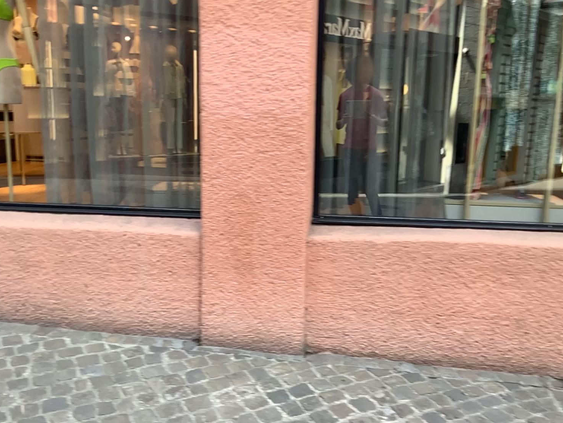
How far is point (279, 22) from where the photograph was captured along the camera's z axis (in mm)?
2646

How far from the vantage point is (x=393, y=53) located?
3.10m

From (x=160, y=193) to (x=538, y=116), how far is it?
2126 millimetres

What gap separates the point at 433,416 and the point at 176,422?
1.02 metres

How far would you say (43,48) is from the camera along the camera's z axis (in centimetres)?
333

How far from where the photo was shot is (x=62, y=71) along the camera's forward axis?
3.31 meters

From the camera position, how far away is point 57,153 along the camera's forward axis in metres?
3.39

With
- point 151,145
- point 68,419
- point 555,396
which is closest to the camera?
point 68,419

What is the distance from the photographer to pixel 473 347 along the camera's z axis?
113 inches

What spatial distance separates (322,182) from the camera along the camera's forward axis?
327 cm

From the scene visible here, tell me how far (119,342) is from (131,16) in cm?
167

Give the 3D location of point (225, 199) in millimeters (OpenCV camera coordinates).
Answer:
(-259, -55, 2814)

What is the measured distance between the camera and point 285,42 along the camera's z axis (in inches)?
105

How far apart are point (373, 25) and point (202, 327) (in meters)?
1.74

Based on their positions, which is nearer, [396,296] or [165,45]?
[396,296]

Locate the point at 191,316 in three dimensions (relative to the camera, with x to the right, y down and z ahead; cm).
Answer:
(-44, 52, 299)

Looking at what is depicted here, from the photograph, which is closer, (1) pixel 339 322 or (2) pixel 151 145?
(1) pixel 339 322

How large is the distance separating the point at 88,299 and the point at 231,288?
734 millimetres

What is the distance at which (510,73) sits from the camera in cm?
329

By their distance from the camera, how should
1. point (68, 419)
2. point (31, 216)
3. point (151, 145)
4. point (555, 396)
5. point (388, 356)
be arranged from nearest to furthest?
point (68, 419)
point (555, 396)
point (388, 356)
point (31, 216)
point (151, 145)

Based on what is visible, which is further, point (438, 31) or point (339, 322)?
point (438, 31)

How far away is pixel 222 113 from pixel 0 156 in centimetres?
198

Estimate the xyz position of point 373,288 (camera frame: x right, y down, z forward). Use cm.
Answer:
(44, 36, 286)
